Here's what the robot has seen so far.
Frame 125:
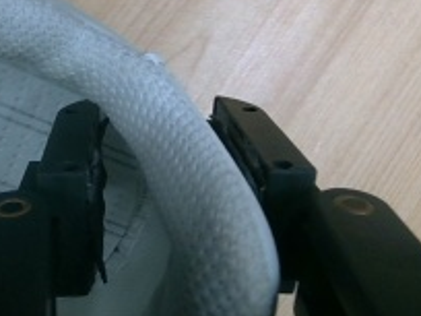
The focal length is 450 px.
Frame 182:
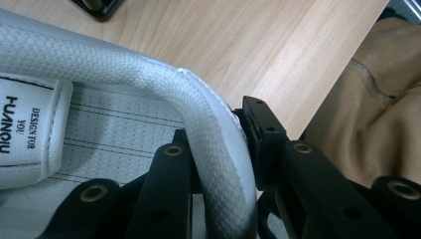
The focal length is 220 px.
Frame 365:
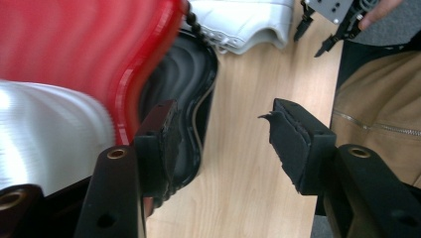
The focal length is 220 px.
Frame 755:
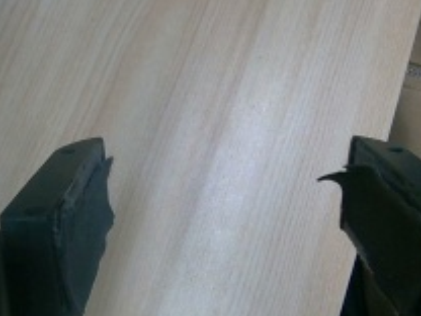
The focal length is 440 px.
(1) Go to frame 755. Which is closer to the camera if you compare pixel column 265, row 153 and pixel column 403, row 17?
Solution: Pixel column 265, row 153
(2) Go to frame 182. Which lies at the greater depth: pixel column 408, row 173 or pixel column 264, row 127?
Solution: Pixel column 408, row 173
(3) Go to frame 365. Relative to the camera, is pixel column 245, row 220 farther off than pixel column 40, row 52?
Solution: Yes
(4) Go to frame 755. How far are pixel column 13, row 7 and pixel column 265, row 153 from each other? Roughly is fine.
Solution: 5 inches
